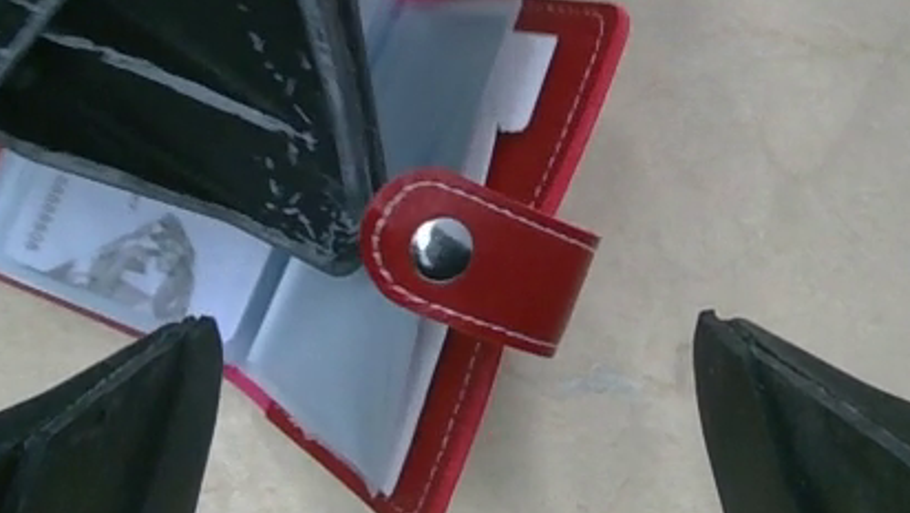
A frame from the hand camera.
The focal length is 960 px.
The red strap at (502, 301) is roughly 20 millimetres across.
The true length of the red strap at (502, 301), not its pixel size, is 34 millimetres.
